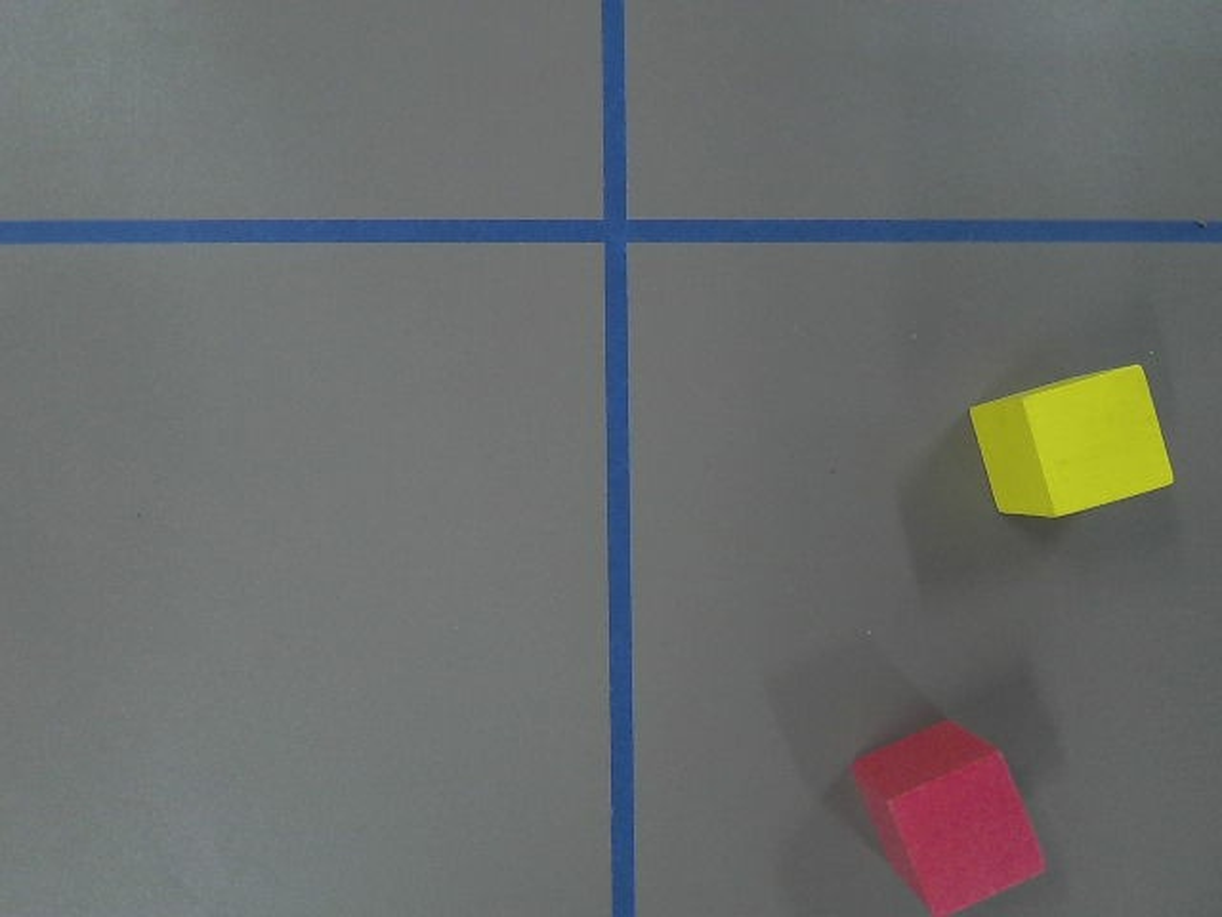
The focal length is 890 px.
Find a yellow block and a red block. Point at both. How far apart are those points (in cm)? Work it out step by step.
Yellow block: pixel (1075, 444), depth ≈ 34.5 cm
Red block: pixel (940, 791), depth ≈ 34.3 cm
Gap across the image ≈ 14.5 cm
Depth gap = 34.5 − 34.3 = 0.2 cm
Distance = √(gap across the image² + depth gap²) = √(14.5² + 0.2²) = 14.5 cm
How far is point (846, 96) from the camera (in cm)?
39.5
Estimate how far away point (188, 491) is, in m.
0.38
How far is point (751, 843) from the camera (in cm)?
39.0
